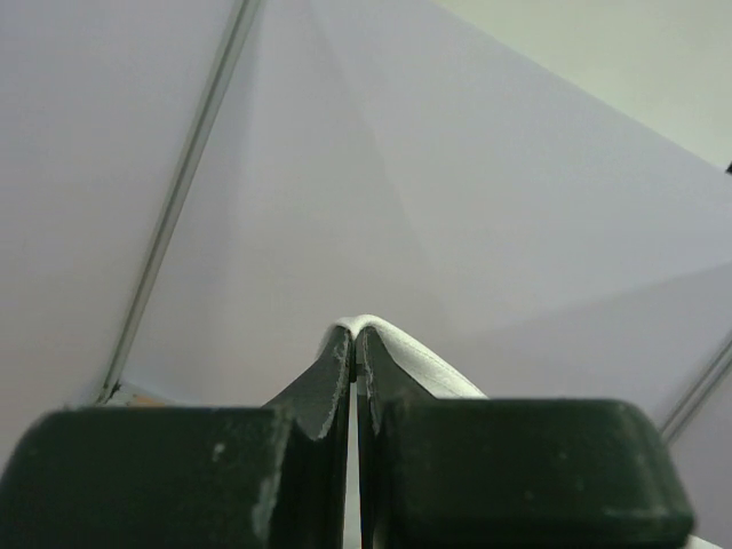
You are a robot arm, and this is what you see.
the spot at pixel x=12, y=208 depth value: 435 millimeters
distance from camera to the spot at pixel x=586, y=302: 942 millimeters
the spot at pixel x=367, y=126 depth: 824 millimeters
Distance (the spot at pixel x=12, y=208, the spot at pixel x=269, y=373): 627 millimeters
distance camera to the spot at pixel x=439, y=71: 796 millimeters
line length the spot at pixel x=566, y=350 to the spot at pixel x=439, y=71: 636 millimeters
the spot at pixel x=685, y=277 camera depth: 929 millimeters
depth of the spot at pixel x=269, y=373: 980 millimeters
